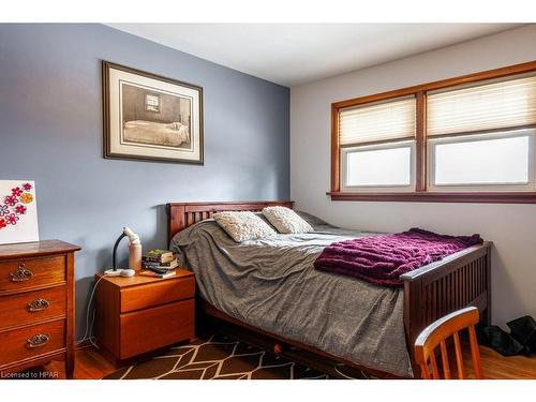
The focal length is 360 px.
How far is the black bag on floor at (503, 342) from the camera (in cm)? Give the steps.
Edges: (479, 330), (523, 352)
Physical size ≈ 33.9 cm
Size in the image = √((523 - 479)² + (352 - 330)²) = 49 px
Distance from the camera = focal length · physical size / size in the image = 360 · 33.9 / 49 = 249.1 cm
